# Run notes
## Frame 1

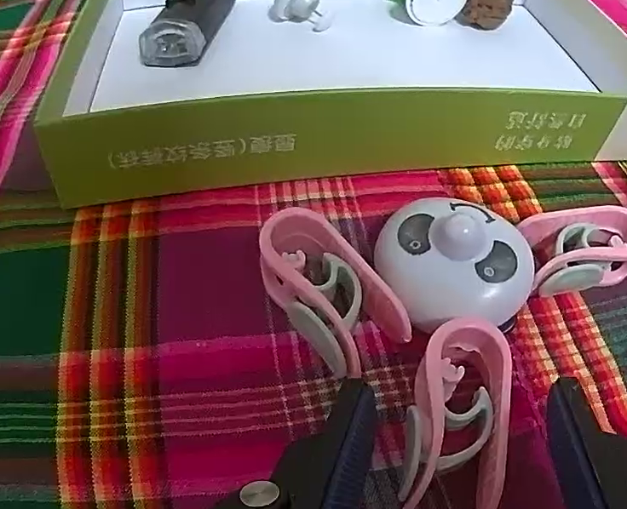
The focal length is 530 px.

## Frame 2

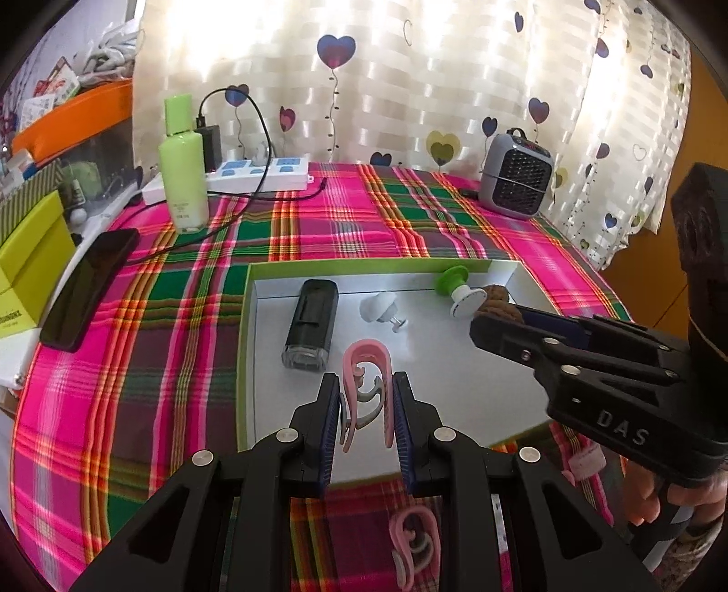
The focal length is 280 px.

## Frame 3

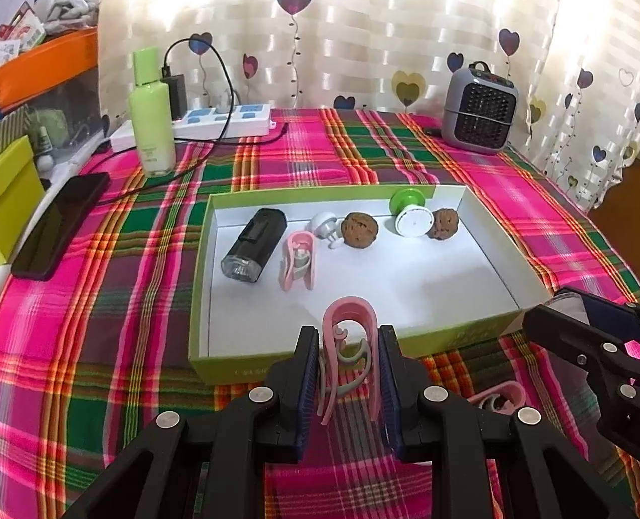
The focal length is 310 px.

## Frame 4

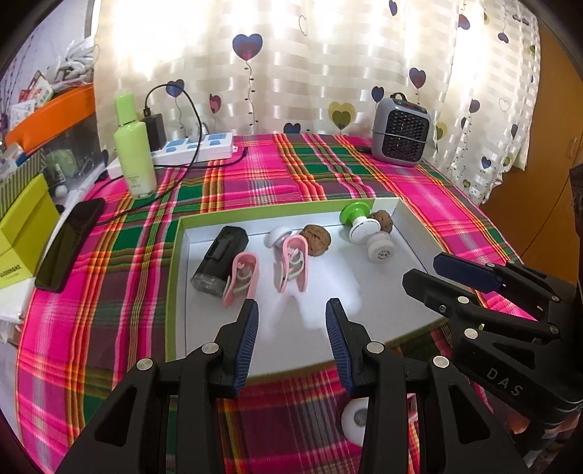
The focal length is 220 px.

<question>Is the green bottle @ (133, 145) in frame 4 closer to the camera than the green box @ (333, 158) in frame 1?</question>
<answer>No</answer>
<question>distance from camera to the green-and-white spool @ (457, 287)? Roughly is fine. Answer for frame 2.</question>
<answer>0.21 m</answer>
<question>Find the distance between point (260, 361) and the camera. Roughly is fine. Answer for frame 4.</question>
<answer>0.14 m</answer>
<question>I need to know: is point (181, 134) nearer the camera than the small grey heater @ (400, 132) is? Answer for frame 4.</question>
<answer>No</answer>
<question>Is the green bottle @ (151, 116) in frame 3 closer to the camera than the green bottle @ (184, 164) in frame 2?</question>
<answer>No</answer>
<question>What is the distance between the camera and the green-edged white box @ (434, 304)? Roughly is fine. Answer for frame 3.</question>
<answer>0.22 m</answer>
